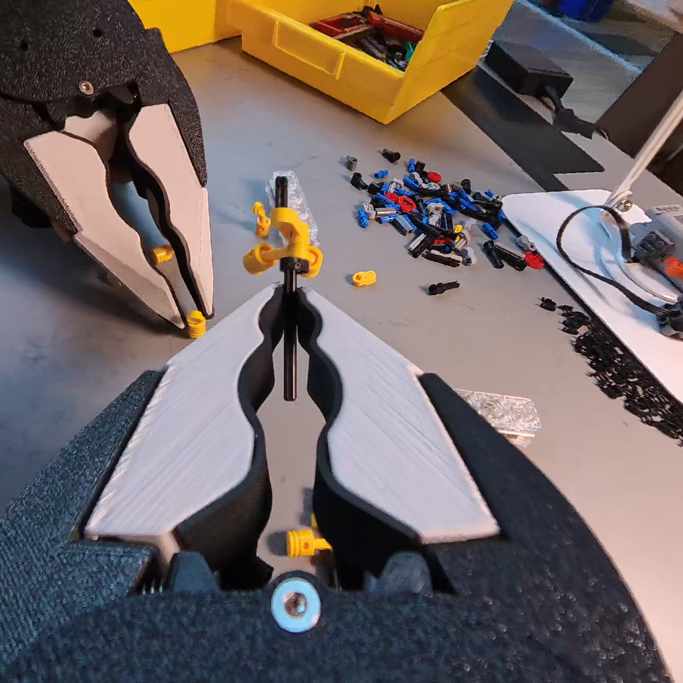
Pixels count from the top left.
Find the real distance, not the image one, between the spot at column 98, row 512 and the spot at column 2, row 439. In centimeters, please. About 14.4 cm
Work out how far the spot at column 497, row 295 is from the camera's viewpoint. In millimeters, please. About 308 mm
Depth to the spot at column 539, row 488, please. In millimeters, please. About 75 mm
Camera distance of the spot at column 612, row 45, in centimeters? About 394.1 cm
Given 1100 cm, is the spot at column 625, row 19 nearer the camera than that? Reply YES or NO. YES
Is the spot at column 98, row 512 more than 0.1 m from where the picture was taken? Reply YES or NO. NO
